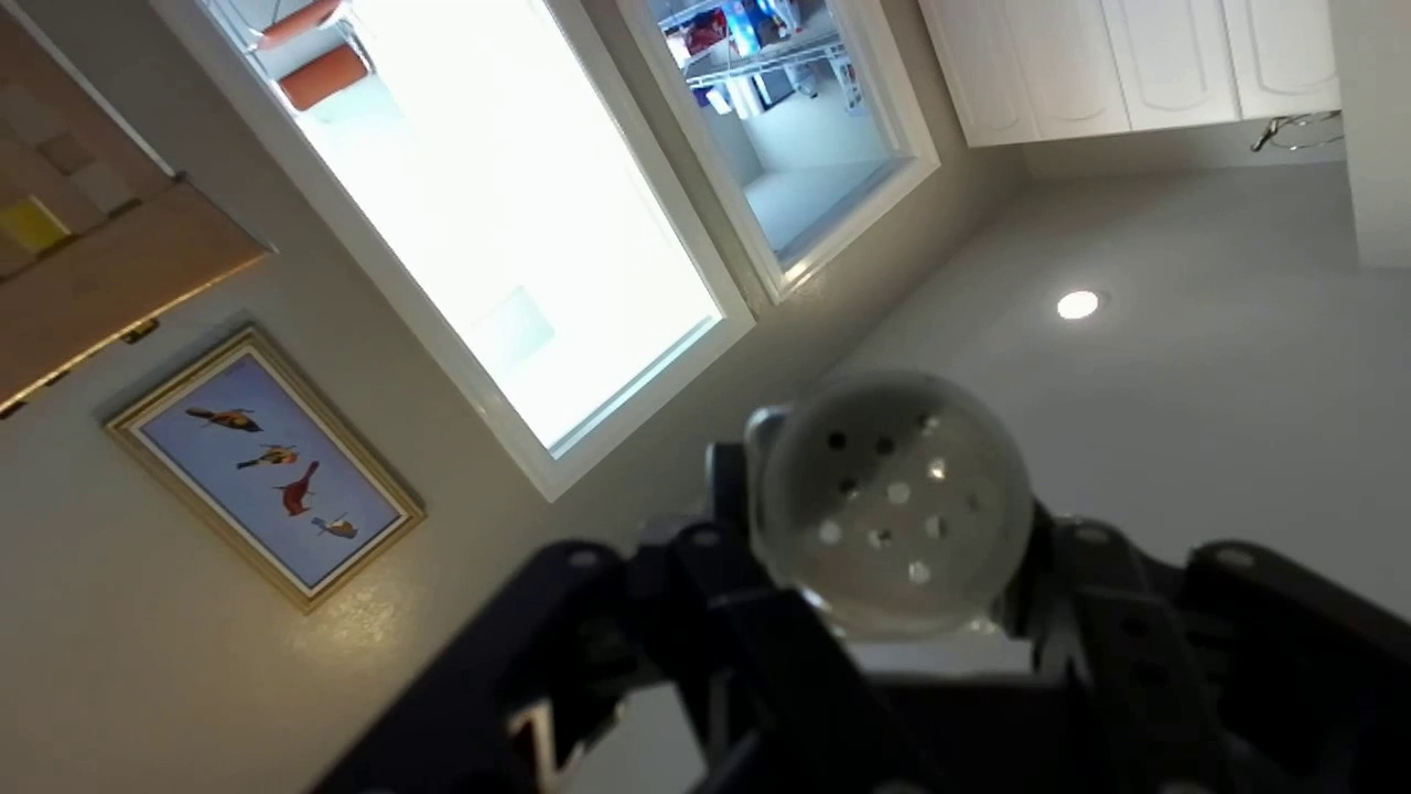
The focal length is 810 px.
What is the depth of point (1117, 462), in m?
2.164
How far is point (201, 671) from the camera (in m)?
1.946
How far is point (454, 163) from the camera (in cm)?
281.4
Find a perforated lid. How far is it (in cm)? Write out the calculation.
Pixel: (894, 508)
Endpoints: (755, 511), (1031, 498)
Size in pixels = √((1031 - 755)² + (511 - 498)²) = 276 px
True size ≈ 4.6 cm
Distance = focal length · true size / size in pixels = 810 · 4.6 / 276 = 13.5 cm
